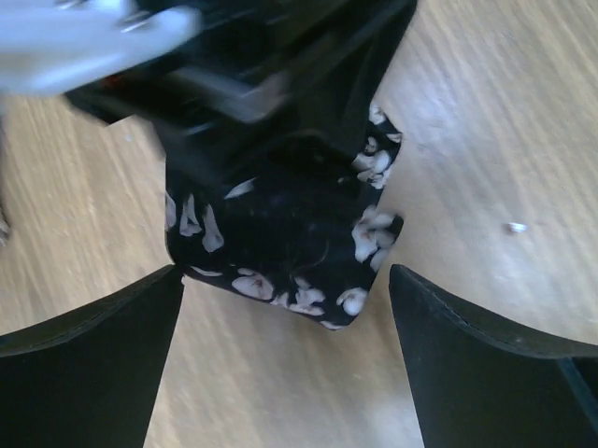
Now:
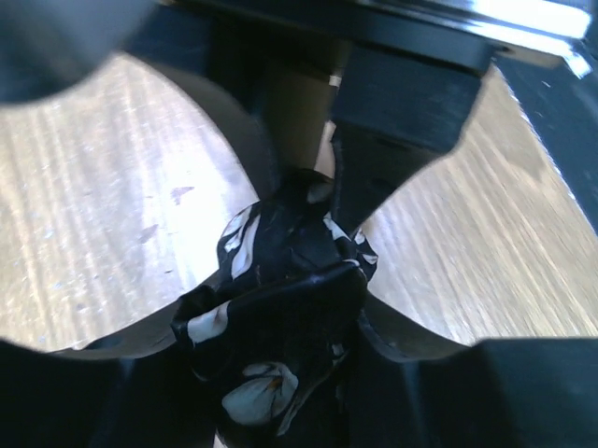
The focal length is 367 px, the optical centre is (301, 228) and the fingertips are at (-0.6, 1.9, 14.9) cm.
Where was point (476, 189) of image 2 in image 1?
[553, 17]
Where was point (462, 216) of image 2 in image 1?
[533, 53]
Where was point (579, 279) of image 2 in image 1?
out of view
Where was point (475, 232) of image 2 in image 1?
[549, 71]
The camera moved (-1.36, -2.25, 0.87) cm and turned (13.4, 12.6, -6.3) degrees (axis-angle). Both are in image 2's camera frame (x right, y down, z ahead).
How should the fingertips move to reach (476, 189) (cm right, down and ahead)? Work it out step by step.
In image 1: (553, 17)
Lens distortion: small
Without the rotation = (553, 17) rotated by (-13.4, -12.6, 6.3) degrees = (446, 154)
Shift in y = 154 − 189 = -35 px
Pixels from centre = 154 − 228 = -74 px
Depth = (focal length × move down − pixels from centre × move ahead) / shift = (367 × (-2.25) − (-74) × 0.87) / (-35) = (-825.75 − (-64.38)) / (-35) = -761.37 / (-35) = 21.8 cm
Right of the camera = (x − centre x) × depth / focal length = (476 − 301) × 21.8 / 367 = 10.4 cm
Down from the camera = (y − centre y) × depth / focal length = (189 − 228) × 21.8 / 367 = -2.3 cm
Offset = (right, down, depth) − fingertips = (10.4, -2.3, 21.8) − (-0.6, 1.9, 14.9) = (11.0, -4.2, 6.9) cm
Is that point where the fingertips would close? no
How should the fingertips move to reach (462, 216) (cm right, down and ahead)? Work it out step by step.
In image 1: (533, 53)
Lens distortion: small
Without the rotation = (533, 53) rotated by (-13.4, -12.6, 6.3) degrees = (432, 179)
Shift in y = 179 − 216 = -37 px
Pixels from centre = 179 − 228 = -49 px
Depth = (focal length × move down − pixels from centre × move ahead) / shift = (367 × (-2.25) − (-49) × 0.87) / (-37) = (-825.75 − (-42.63)) / (-37) = -783.12 / (-37) = 21.2 cm
Right of the camera = (x − centre x) × depth / focal length = (462 − 301) × 21.2 / 367 = 9.3 cm
Down from the camera = (y − centre y) × depth / focal length = (216 − 228) × 21.2 / 367 = -0.7 cm
Offset = (right, down, depth) − fingertips = (9.3, -0.7, 21.2) − (-0.6, 1.9, 14.9) = (9.9, -2.6, 6.3) cm
Is that point where the fingertips would close? no
